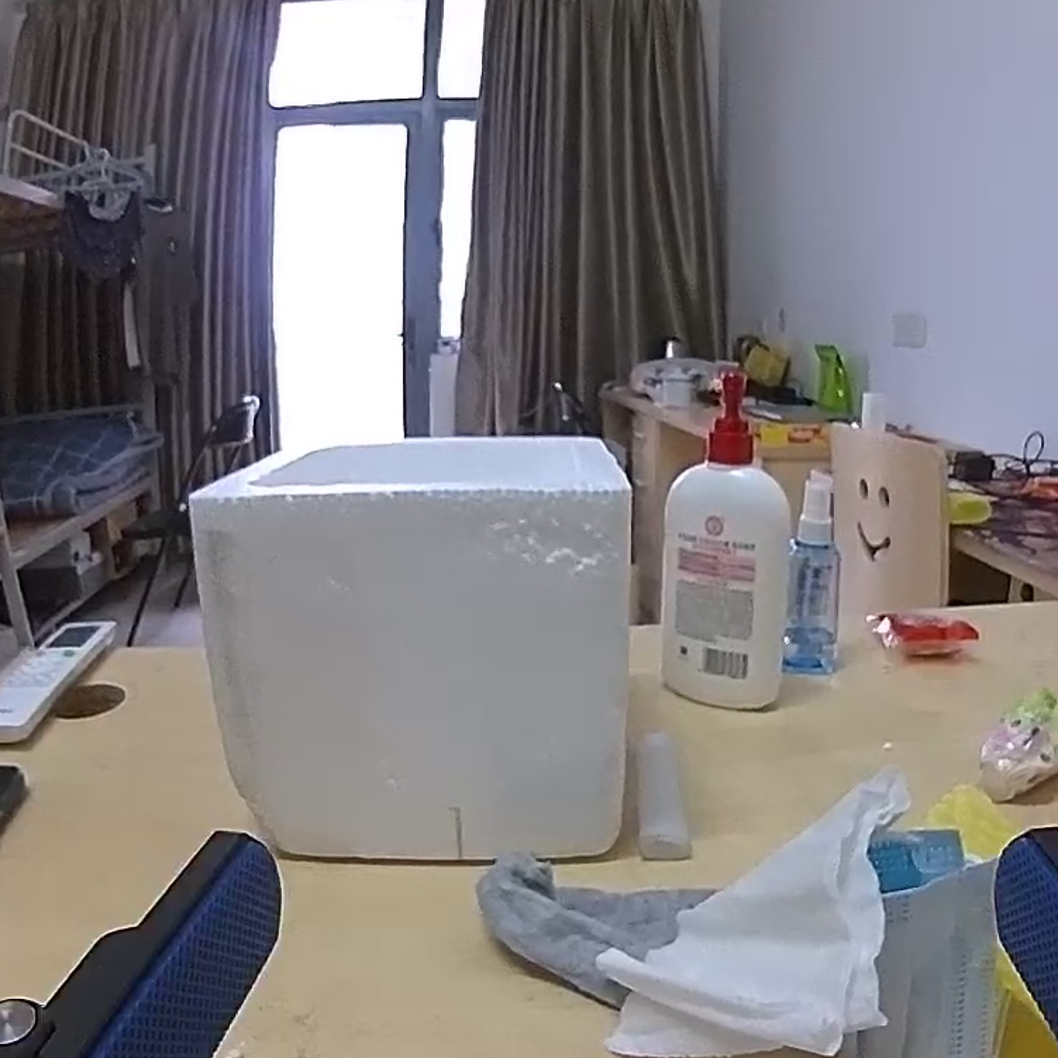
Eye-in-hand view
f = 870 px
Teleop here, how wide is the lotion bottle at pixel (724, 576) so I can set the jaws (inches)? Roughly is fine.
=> My estimate is 3 inches.
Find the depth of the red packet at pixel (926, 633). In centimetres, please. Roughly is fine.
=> Approximately 59 centimetres.
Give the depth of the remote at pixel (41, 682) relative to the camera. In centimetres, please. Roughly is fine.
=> I'd estimate 45 centimetres.
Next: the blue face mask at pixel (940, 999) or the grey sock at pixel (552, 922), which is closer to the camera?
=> The blue face mask, it seems.
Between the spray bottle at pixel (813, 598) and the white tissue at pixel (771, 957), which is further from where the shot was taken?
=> The spray bottle is deeper.
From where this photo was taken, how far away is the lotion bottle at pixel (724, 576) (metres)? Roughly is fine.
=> About 0.49 metres.
